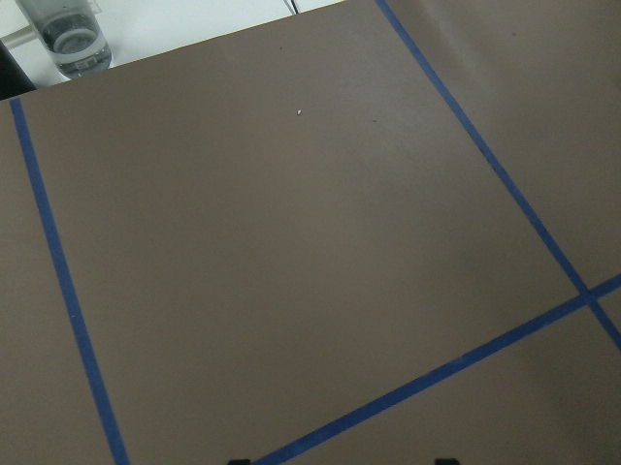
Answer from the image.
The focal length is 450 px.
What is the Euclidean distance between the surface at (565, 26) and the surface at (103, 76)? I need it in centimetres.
51.4 centimetres

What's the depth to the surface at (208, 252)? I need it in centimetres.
38.8 centimetres

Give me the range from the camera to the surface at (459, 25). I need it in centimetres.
51.0 centimetres

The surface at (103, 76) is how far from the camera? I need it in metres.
0.452 metres

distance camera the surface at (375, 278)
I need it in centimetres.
38.8 centimetres

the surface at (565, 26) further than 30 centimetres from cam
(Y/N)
Y

